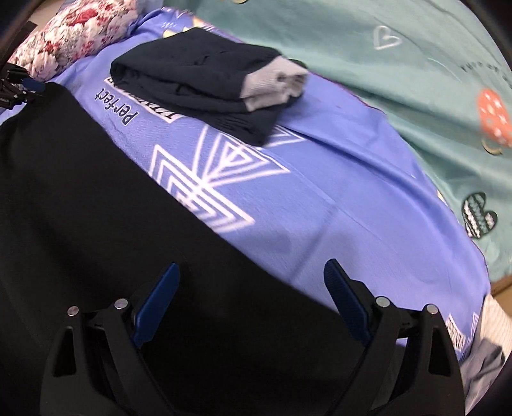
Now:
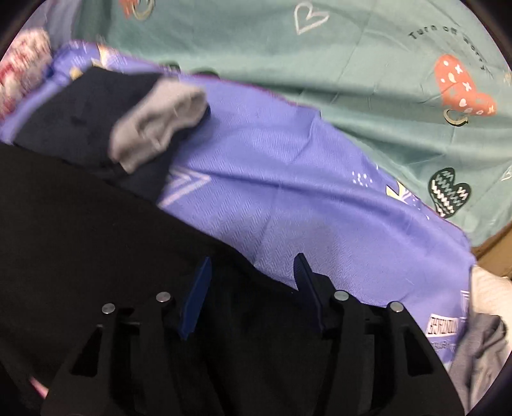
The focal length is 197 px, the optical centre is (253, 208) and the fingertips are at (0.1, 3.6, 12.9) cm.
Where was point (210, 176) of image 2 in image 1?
[305, 138]
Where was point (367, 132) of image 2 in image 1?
[420, 142]
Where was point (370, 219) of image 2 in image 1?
[415, 207]
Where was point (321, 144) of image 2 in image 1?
[385, 140]
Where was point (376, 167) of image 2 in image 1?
[423, 173]
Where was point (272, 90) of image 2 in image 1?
[349, 90]
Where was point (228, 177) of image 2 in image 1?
[318, 142]
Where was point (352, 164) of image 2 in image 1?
[406, 164]
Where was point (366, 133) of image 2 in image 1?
[419, 143]
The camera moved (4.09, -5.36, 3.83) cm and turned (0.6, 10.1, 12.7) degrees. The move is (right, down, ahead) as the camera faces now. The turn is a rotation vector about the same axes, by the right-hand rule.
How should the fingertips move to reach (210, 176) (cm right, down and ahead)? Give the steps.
Match in image 1: (305, 138)
Lens distortion: too large to triangulate
Depth by eye ≈ 17.1 cm
Right of the camera ≈ -3.9 cm
Down from the camera ≈ -2.9 cm
Offset = (right, down, depth) - fingertips = (-3.9, -2.9, 17.1) - (0.1, 3.6, 12.9) = (-4.0, -6.5, 4.2) cm
Is that point where the fingertips would close? no
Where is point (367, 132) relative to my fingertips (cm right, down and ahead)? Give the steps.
Match in image 1: (420, 142)
Lens distortion: too large to triangulate
Depth by eye ≈ 24.2 cm
Right of the camera ≈ 16.9 cm
Down from the camera ≈ -11.5 cm
Offset = (right, down, depth) - fingertips = (16.9, -11.5, 24.2) - (0.1, 3.6, 12.9) = (16.8, -15.1, 11.3) cm
Is that point where the fingertips would close? no
